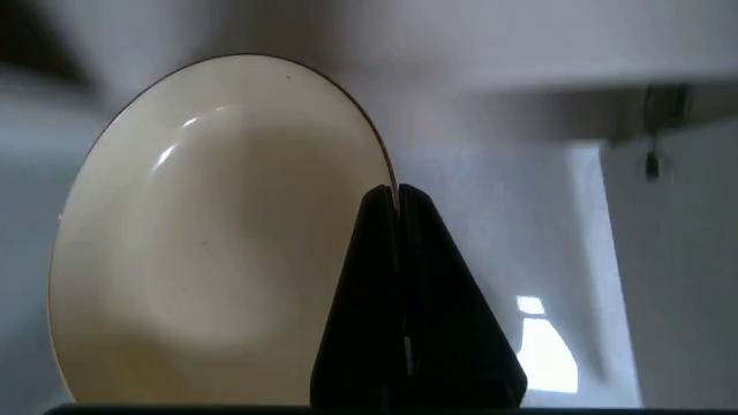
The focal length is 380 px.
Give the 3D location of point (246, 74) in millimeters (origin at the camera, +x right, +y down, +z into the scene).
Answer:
(-50, -55, 154)

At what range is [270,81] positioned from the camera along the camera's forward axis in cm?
15.3

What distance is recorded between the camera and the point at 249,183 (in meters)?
0.17

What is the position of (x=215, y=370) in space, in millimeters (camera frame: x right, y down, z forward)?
(-61, 66, 151)

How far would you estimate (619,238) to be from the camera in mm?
428

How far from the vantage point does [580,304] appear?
0.58 meters

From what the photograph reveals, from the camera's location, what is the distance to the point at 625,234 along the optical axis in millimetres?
414

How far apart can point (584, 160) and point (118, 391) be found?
0.60 m

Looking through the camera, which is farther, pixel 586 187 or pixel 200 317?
pixel 586 187

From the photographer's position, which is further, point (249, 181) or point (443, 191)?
point (443, 191)

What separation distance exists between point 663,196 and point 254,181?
1.156ft

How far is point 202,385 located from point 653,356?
1.463 feet

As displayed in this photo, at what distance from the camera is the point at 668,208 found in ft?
1.07

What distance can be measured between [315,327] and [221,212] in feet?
0.22

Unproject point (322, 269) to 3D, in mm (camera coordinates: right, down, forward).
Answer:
(-18, 25, 154)

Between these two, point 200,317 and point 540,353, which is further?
point 540,353

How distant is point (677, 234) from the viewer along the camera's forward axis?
317 mm

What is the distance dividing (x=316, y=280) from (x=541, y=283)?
0.53m

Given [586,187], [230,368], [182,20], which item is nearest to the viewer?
[230,368]

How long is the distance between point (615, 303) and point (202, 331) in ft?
2.00

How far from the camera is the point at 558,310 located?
0.58 m

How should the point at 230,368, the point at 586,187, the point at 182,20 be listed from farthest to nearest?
the point at 586,187 → the point at 182,20 → the point at 230,368

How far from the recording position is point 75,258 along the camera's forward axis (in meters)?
0.15
